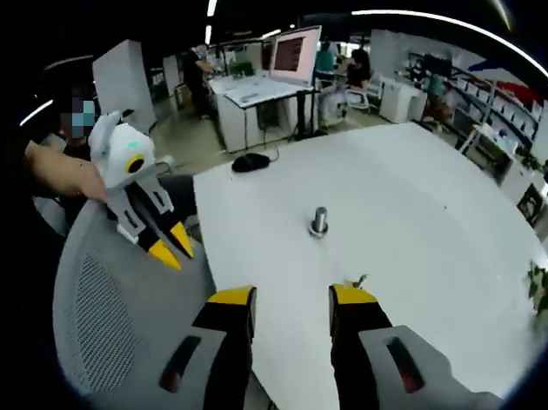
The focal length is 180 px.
Of point (299, 289) and point (269, 162), the one sitting further away is point (269, 162).
The camera's distance to point (168, 98) comes out to 407 cm.
In camera coordinates, point (268, 264) has a depth of 32 cm.
The estimated depth of point (300, 318) from the camera is 25 cm.
The depth at point (317, 346) is 21 cm.
The vector from point (300, 318) to point (299, 289) has a length of 5 cm.
Point (310, 274) appears at a camera distance of 30 cm.
